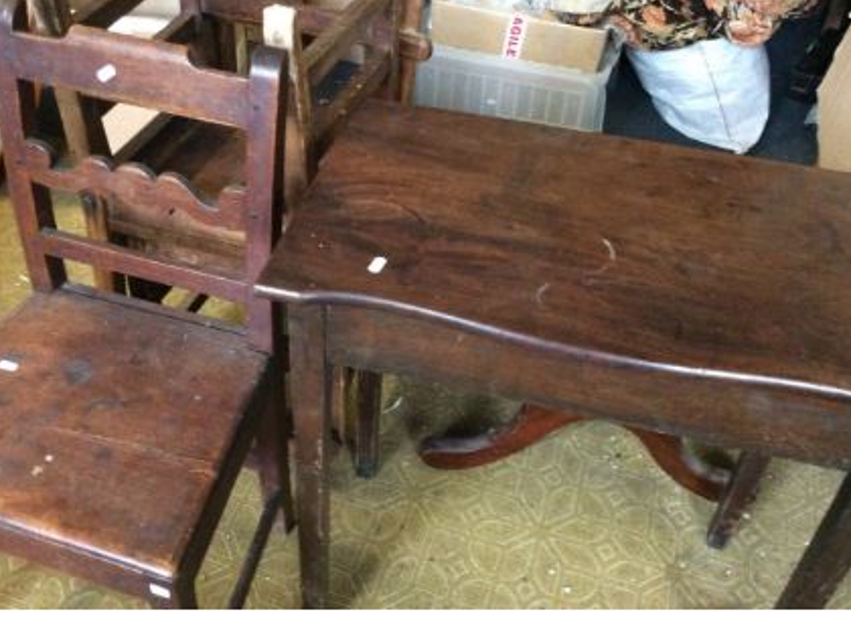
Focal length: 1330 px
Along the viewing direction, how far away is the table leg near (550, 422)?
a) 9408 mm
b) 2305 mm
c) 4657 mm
b) 2305 mm
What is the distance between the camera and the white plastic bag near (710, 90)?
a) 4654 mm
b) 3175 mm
b) 3175 mm
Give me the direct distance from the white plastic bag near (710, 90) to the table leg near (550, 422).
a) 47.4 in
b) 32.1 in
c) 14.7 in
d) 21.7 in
a) 47.4 in
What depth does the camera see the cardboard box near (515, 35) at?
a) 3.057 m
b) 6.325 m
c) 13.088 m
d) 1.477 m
a) 3.057 m
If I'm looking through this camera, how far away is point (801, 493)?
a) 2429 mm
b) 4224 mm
a) 2429 mm
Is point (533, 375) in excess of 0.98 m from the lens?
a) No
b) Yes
b) Yes
